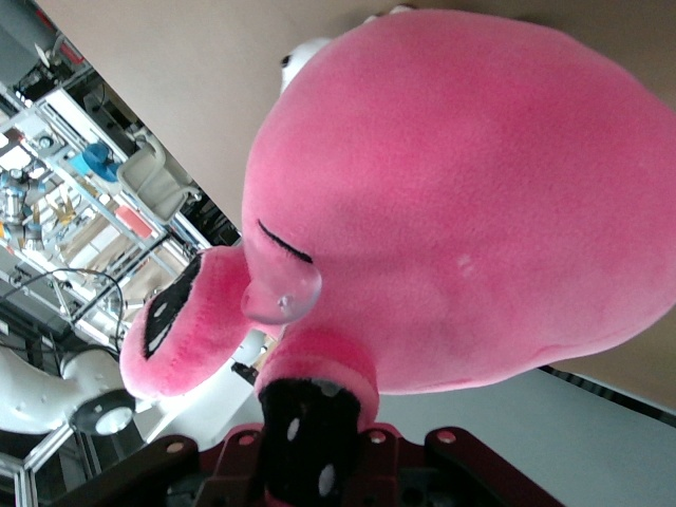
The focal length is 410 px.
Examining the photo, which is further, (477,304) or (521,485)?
(477,304)

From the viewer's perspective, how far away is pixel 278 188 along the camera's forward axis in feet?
0.432

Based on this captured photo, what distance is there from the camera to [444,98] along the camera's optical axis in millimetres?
124

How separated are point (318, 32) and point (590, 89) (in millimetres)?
490

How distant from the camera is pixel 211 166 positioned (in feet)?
4.264

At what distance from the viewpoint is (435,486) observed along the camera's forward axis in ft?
0.322

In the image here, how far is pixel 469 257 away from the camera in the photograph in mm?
125

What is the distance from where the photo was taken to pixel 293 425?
0.344 feet

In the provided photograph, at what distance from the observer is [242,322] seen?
132 mm

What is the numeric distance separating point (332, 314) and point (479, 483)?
0.061m

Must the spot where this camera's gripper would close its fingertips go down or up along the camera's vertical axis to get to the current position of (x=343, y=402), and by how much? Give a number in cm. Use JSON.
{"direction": "up", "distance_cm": 2.0}

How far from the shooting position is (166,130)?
1.314 meters

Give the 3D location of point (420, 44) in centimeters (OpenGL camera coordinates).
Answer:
(2.7, 7.0, -13.5)

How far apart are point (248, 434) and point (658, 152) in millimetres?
150

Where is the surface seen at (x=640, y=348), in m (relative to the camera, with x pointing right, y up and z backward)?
(0.442, -0.137, -0.597)

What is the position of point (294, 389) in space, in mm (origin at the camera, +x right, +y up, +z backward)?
(-13, -36, -110)

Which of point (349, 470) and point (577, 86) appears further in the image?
point (577, 86)

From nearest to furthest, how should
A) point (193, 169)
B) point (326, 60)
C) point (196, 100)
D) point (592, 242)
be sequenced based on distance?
point (592, 242), point (326, 60), point (196, 100), point (193, 169)

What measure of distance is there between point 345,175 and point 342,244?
2.1 cm

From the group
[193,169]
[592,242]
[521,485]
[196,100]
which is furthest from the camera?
[193,169]

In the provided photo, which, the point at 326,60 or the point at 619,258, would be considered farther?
the point at 326,60

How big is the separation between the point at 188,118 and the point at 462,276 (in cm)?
114.0

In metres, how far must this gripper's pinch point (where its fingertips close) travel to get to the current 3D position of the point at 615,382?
0.762

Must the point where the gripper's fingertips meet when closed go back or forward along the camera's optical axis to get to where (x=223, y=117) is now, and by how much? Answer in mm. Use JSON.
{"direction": "forward", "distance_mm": 782}

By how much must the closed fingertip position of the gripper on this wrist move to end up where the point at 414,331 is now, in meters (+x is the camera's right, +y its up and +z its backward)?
(0.035, 0.035, 0.029)

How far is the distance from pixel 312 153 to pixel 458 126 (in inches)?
1.80

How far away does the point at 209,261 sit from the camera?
0.145 m
